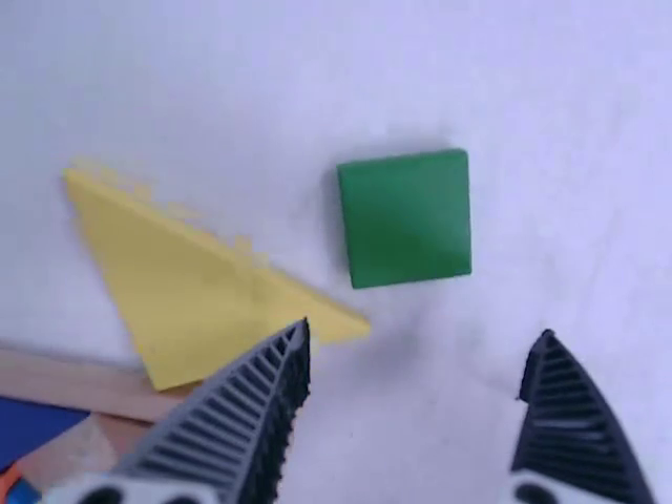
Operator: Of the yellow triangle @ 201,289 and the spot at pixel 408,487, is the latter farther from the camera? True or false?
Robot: true
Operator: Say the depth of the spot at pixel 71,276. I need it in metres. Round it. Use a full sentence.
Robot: The depth of the spot at pixel 71,276 is 0.14 metres.
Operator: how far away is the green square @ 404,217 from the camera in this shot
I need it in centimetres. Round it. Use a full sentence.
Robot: The z-distance from the camera to the green square @ 404,217 is 13 centimetres.
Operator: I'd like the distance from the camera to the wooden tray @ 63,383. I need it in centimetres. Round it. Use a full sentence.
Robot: The distance between the lens and the wooden tray @ 63,383 is 14 centimetres.
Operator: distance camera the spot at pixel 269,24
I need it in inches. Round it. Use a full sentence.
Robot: The depth of the spot at pixel 269,24 is 5 inches.
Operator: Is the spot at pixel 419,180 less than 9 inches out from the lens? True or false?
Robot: true
